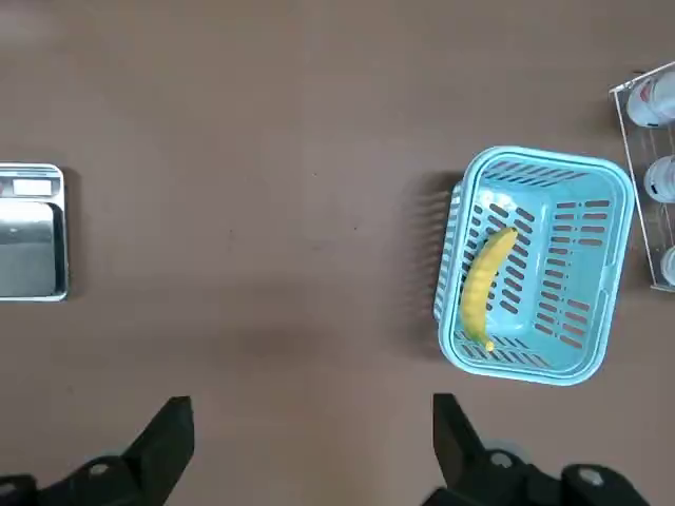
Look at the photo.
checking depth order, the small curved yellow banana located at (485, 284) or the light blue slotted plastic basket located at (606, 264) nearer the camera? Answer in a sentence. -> The small curved yellow banana located at (485, 284) and the light blue slotted plastic basket located at (606, 264) differ in depth, and the closer of them is the light blue slotted plastic basket.
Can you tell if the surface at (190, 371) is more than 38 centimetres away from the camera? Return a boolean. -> true
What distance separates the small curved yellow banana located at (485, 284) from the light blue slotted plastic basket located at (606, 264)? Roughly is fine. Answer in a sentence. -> A string stretched from the small curved yellow banana located at (485, 284) to the light blue slotted plastic basket located at (606, 264) would measure 15 centimetres.
